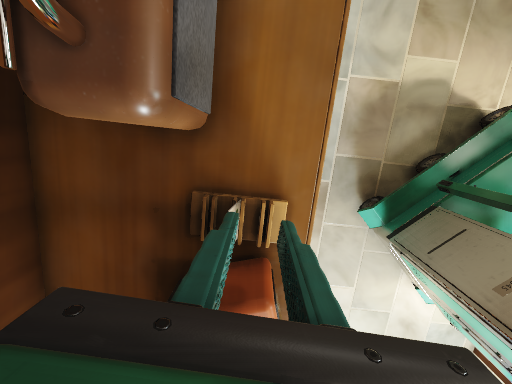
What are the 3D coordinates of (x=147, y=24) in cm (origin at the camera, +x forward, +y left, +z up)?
(12.0, 5.5, 8.6)

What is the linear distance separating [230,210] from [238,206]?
3.3cm

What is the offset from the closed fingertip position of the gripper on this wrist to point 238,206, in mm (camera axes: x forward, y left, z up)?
(69, 22, 15)

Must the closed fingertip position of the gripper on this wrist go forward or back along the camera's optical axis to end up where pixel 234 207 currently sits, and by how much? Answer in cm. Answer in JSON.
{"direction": "forward", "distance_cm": 5.1}

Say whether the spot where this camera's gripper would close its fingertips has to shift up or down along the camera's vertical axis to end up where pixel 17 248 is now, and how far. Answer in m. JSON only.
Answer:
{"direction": "down", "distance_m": 0.035}

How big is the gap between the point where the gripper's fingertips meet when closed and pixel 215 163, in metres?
0.117

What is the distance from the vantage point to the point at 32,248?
301 millimetres

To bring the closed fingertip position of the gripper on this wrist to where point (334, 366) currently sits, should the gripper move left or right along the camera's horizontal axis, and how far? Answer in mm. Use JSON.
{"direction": "right", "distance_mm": 18}

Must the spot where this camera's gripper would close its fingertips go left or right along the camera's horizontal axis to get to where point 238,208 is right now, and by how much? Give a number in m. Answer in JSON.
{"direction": "left", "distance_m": 0.022}

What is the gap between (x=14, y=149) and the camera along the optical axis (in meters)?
0.266

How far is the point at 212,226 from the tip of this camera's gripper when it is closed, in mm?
89

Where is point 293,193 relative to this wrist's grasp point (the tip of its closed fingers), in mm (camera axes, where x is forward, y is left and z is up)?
(88, -45, 31)

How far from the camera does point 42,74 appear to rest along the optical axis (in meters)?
0.122

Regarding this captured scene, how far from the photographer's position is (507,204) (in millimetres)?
565

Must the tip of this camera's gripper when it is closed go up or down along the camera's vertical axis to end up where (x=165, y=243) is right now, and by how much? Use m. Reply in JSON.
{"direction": "down", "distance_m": 0.036}

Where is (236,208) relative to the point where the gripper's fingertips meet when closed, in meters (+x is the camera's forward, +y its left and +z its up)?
(0.061, 0.024, 0.014)

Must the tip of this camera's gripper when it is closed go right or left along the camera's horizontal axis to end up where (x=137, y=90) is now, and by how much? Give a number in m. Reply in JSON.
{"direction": "left", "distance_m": 0.065}

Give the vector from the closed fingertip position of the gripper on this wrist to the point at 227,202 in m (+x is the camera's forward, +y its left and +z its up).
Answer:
(0.081, 0.037, 0.020)
